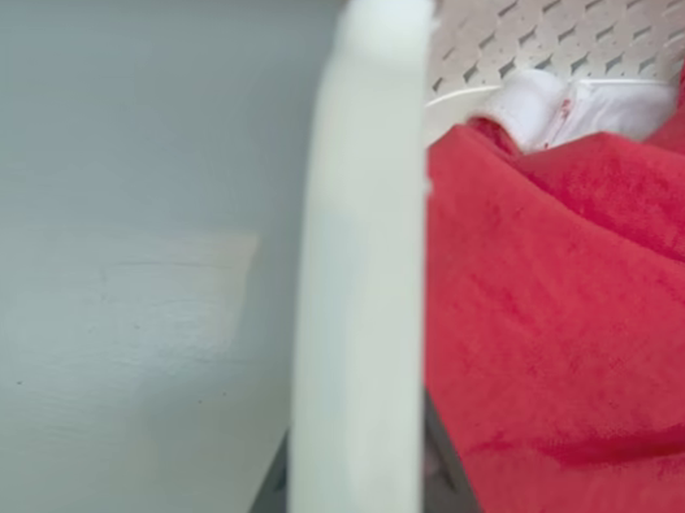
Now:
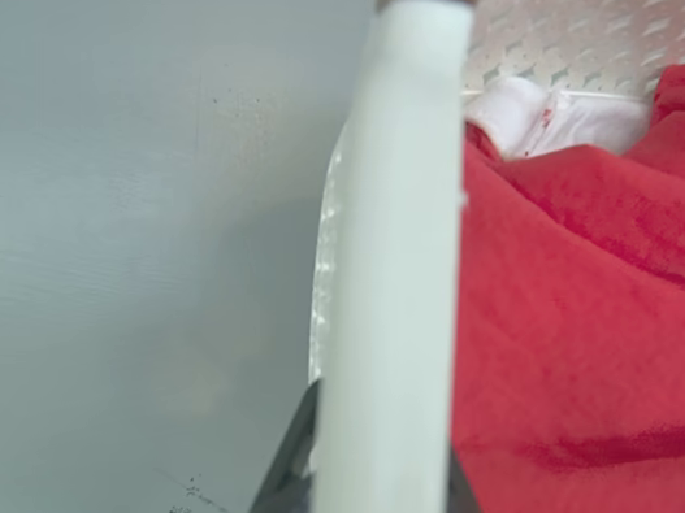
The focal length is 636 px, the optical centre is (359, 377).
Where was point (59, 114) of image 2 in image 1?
out of view
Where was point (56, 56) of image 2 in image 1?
[72, 464]
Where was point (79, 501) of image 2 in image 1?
out of view
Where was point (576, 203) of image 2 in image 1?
moved
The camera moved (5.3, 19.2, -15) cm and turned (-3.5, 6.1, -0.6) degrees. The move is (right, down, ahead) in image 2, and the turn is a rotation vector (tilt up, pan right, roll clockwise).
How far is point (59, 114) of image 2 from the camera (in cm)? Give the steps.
Match in image 1: out of view, so can't triangulate
Depth by eye ≈ 34.8 cm
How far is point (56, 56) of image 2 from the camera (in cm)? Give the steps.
Match in image 1: (72, 464)
Lens distortion: too large to triangulate
Depth by eye ≈ 34.3 cm
